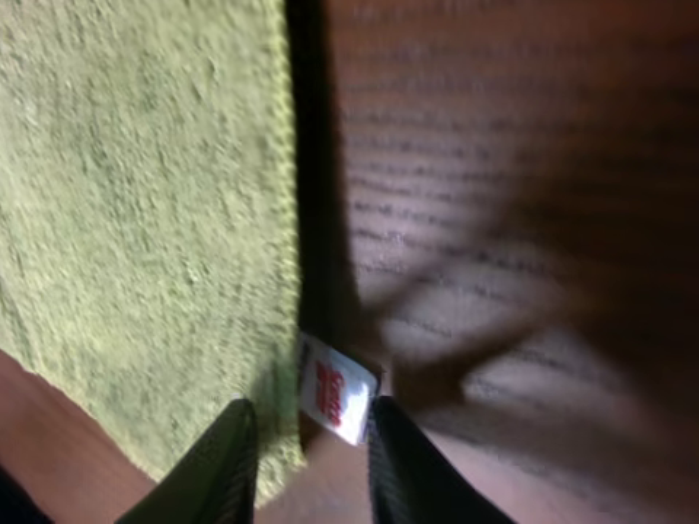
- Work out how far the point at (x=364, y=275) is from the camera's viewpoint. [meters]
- 0.089m.
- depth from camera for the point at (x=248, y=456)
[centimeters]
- 8.8cm.
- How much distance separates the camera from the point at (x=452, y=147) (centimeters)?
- 7.2cm.
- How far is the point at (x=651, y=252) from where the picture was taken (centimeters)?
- 6.4cm.
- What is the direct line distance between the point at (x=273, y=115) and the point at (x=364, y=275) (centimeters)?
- 3.3cm.
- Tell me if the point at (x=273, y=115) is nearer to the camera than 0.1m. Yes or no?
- Yes.
